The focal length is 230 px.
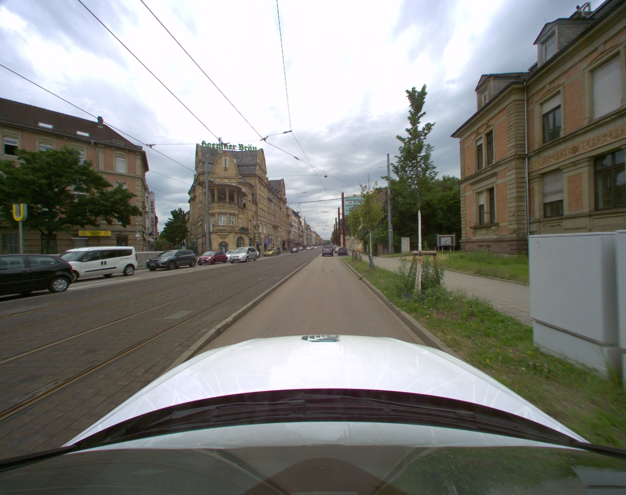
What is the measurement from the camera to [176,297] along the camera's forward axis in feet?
23.3

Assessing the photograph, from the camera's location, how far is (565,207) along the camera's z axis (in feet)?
40.9

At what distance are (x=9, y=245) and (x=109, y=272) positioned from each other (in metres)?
25.5

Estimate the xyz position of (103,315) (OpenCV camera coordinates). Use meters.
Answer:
(-4.78, 1.52, 5.25)

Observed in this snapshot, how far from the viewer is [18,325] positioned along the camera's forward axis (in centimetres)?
470

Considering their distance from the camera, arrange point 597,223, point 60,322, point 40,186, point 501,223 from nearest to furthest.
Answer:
point 60,322
point 597,223
point 501,223
point 40,186

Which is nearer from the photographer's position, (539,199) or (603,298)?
(603,298)

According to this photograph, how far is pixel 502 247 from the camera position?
15969 millimetres

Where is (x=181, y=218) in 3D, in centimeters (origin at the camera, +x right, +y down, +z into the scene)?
(-3739, -753, 6457)

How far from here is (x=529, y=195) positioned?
1456 cm

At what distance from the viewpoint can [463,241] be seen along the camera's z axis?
20.3 m

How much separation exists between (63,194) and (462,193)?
3946 cm

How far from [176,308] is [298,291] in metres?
3.69

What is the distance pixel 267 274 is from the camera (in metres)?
12.8

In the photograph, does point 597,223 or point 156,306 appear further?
point 597,223

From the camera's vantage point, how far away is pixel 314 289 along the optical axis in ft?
27.8

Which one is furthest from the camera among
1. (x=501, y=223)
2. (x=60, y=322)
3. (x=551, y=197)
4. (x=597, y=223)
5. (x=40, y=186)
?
(x=40, y=186)

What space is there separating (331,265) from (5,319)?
1647 centimetres

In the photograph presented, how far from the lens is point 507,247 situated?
15482 mm

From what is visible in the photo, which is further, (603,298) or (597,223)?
(597,223)

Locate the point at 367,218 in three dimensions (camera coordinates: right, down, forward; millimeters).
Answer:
(3037, -1627, 14050)

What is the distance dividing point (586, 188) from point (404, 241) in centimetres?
1850

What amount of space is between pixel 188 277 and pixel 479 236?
20606 millimetres
